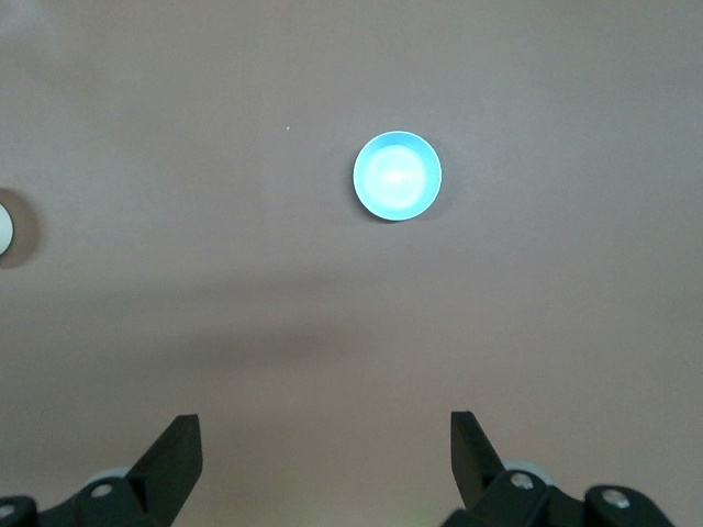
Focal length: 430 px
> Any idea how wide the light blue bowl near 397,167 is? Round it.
It's about 12 cm across.
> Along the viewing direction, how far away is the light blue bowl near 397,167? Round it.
About 61 cm from the camera.
